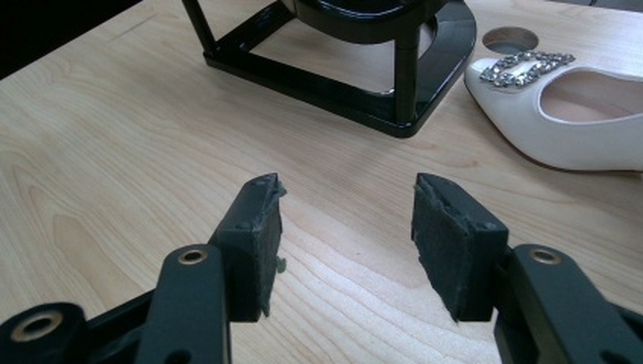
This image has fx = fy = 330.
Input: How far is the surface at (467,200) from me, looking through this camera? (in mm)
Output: Roughly 83 millimetres from the viewpoint.
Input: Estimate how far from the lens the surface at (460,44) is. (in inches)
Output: Looks like 12.2 inches.
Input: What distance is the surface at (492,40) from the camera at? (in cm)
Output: I'd say 33.9 centimetres.
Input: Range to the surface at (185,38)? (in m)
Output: About 0.438 metres.
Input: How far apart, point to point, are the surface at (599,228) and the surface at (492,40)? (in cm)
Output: My estimate is 22.4 centimetres.
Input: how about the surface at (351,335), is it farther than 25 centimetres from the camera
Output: no
